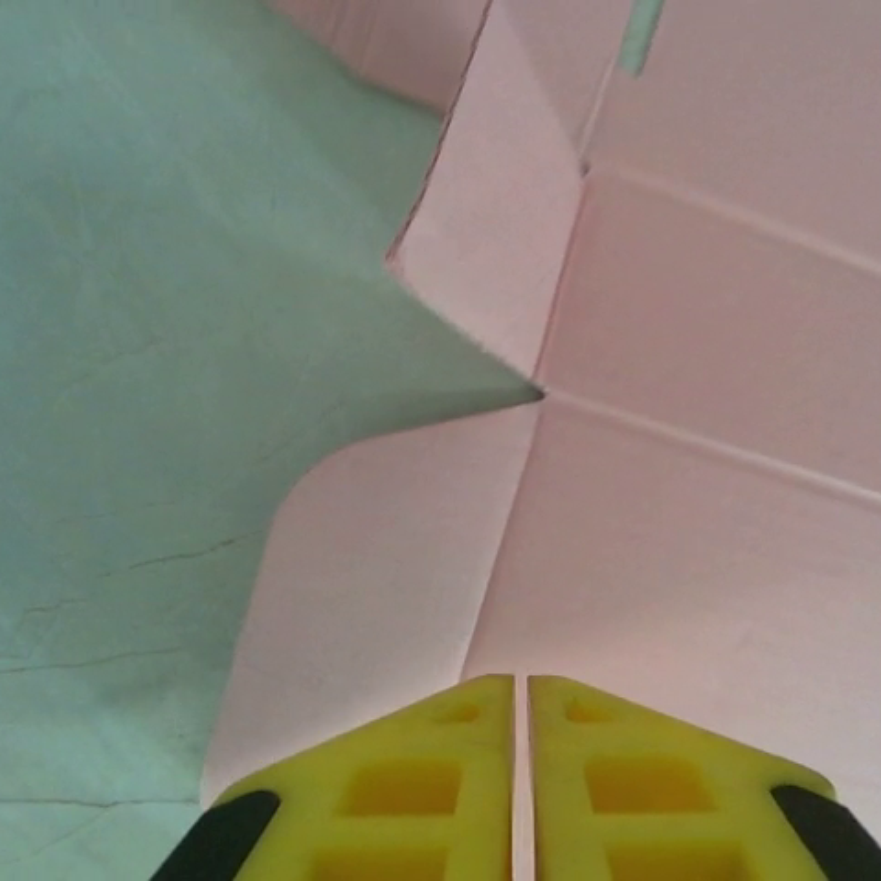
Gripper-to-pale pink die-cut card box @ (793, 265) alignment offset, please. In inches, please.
right 2.0, up 1.7
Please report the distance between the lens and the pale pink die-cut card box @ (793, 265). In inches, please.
5.2
